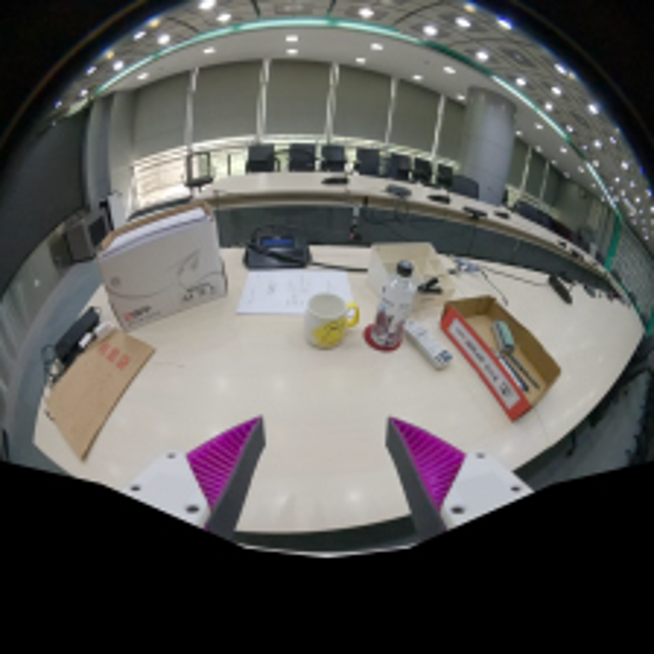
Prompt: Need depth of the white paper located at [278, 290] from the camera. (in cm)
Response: 67.3 cm

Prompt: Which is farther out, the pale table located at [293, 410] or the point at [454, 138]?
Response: the point at [454, 138]

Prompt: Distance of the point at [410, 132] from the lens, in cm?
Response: 421.6 cm

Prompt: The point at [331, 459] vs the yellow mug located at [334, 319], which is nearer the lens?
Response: the point at [331, 459]

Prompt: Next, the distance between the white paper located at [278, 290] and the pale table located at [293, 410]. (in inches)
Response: 13.9 in

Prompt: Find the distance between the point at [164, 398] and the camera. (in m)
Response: 0.400 m

